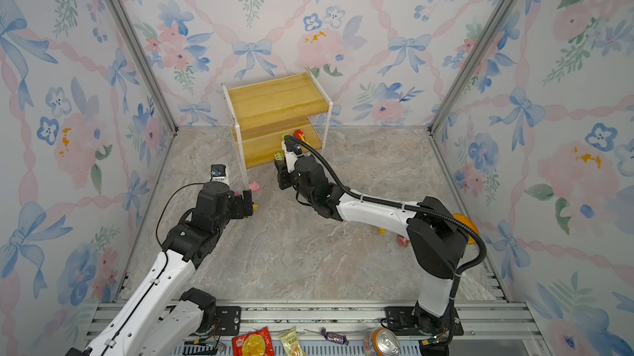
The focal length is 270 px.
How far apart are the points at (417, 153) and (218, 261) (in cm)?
88.8
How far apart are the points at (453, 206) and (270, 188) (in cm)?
67.4
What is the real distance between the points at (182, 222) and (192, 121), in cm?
76.7
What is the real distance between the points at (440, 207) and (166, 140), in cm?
112.1
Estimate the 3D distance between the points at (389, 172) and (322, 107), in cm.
45.1
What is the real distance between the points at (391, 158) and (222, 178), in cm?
74.7
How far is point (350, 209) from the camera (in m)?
0.615
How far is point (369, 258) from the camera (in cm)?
87.5
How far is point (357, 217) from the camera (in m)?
0.616
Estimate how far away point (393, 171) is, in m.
1.096
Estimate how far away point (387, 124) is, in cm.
127.1
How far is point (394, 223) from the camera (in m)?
0.533
